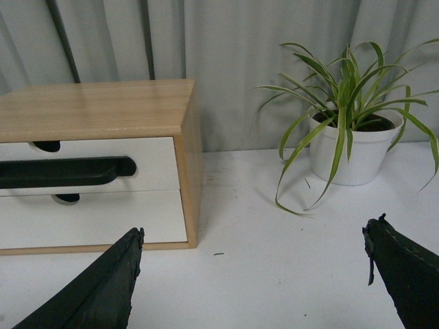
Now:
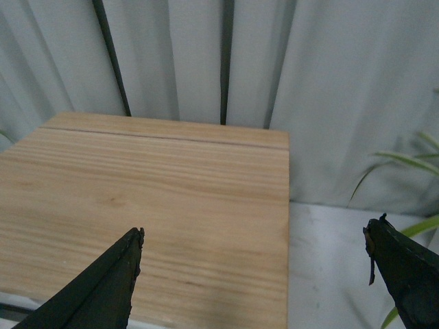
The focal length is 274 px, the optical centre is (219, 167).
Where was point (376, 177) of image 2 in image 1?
[268, 115]
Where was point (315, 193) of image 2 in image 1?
[231, 138]
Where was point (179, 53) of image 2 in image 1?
[113, 32]
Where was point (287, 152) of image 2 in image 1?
[193, 84]
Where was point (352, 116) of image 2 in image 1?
[238, 68]
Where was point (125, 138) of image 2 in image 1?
[79, 90]
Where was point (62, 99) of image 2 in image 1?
[22, 81]
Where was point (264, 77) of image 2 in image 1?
[174, 45]
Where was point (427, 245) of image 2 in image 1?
[310, 157]
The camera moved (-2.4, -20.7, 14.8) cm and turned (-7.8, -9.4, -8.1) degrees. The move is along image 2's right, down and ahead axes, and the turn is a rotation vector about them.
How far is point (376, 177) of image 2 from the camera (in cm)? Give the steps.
In image 1: (268, 115)
Lens distortion: small
With the camera's turn undone = (268, 115) rotated by (7.8, 9.4, 8.1) degrees = (329, 83)
Parallax in y = 83 - 177 = -94 px
Pixels from centre = 83 - 167 = -84 px
Depth = (focal length * move down - pixels from centre * move ahead) / parallax = (274 * (-20.7) - (-84) * 14.8) / (-94) = (-5671.8 - (-1243.2)) / (-94) = -4428.6 / (-94) = 47.1 cm
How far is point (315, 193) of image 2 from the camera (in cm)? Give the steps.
In image 1: (231, 138)
Lens distortion: small
With the camera's turn undone = (231, 138) rotated by (7.8, 9.4, 8.1) degrees = (284, 104)
Parallax in y = 104 - 193 = -89 px
Pixels from centre = 104 - 167 = -63 px
Depth = (focal length * move down - pixels from centre * move ahead) / parallax = (274 * (-20.7) - (-63) * 14.8) / (-89) = (-5671.8 - (-932.4)) / (-89) = -4739.4 / (-89) = 53.3 cm
